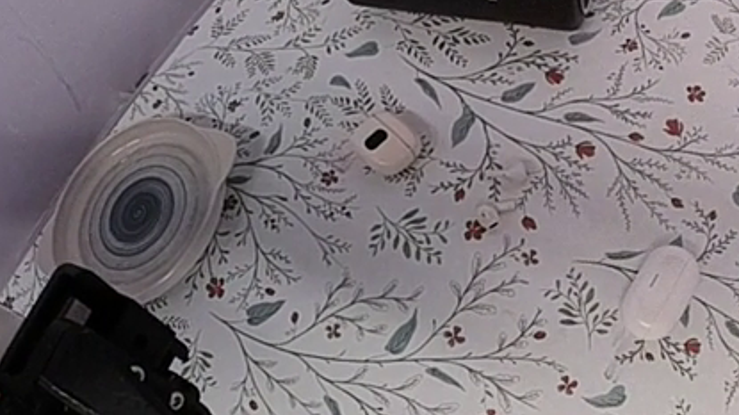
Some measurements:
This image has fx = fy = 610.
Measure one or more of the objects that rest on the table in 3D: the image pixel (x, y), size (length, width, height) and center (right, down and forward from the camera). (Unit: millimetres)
- small white plastic piece: [665, 285]; [63, 39, 24]; [188, 55, 360] mm
- small white plastic piece: [389, 145]; [49, 42, 25]; [14, -47, 471] mm

